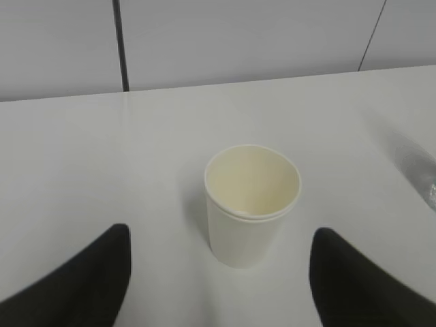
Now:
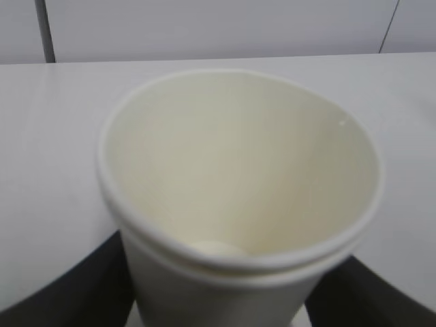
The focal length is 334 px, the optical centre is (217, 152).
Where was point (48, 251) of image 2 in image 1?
[157, 213]
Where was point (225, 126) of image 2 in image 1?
[238, 163]
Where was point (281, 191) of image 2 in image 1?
[262, 189]
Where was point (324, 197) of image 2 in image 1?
[276, 195]
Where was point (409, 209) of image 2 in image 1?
[338, 194]
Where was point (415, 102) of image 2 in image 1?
[370, 117]
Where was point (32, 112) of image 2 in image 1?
[127, 133]
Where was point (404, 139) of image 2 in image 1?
[351, 148]
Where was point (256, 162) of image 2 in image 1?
[251, 177]
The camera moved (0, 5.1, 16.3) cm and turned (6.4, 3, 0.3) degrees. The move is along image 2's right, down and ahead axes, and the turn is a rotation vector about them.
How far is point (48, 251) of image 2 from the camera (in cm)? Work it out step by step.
Match in image 1: (157, 213)
Lens distortion: small
With the camera's turn undone = (157, 213) rotated by (-6.4, -3, -0.3) degrees = (137, 254)
Parallax in x = 137 - 48 = 89 px
Pixels from centre = 137 - 217 = -80 px
Depth = (focal length × move right - pixels from centre × move ahead) / parallax = (334 × 0 - (-80) × 16.3) / 89 = (0 - (-1304)) / 89 = 1304 / 89 = 14.7 cm
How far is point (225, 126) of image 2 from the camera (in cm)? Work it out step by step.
Match in image 1: (238, 163)
Lens distortion: small
With the camera's turn undone = (238, 163) rotated by (-6.4, -3, -0.3) degrees = (221, 201)
Parallax in y = 201 - 126 = 75 px
Pixels from centre = 201 - 152 = 49 px
Depth = (focal length × move down - pixels from centre × move ahead) / parallax = (334 × 5.1 - 49 × 16.3) / 75 = (1703.4 - 798.7) / 75 = 904.7 / 75 = 12.1 cm
